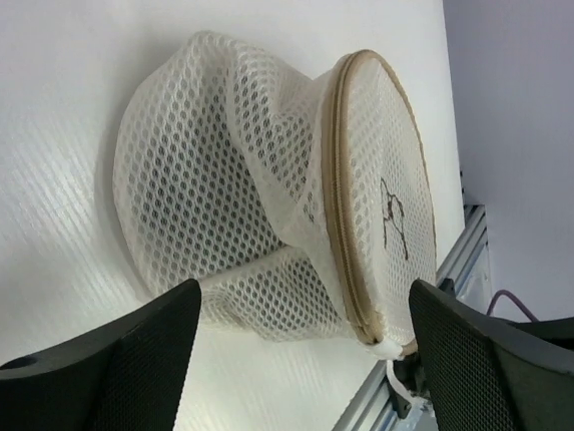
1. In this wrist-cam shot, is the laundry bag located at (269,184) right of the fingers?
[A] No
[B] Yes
[A] No
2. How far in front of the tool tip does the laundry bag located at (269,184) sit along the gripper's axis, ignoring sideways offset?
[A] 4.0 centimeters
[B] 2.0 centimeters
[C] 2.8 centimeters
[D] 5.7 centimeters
[A] 4.0 centimeters
